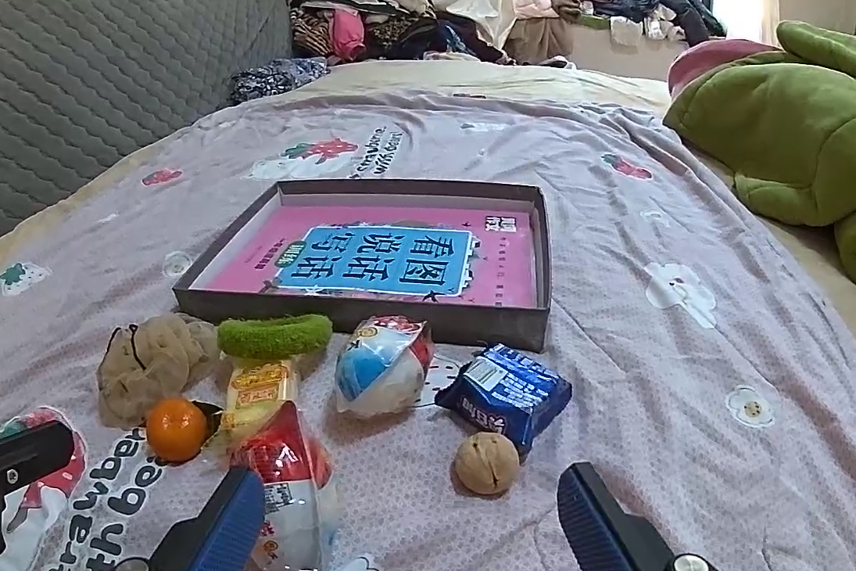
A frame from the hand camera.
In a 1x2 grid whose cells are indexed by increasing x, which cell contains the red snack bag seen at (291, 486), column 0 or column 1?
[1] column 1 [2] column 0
[2]
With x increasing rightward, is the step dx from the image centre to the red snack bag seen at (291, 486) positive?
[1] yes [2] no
[2]
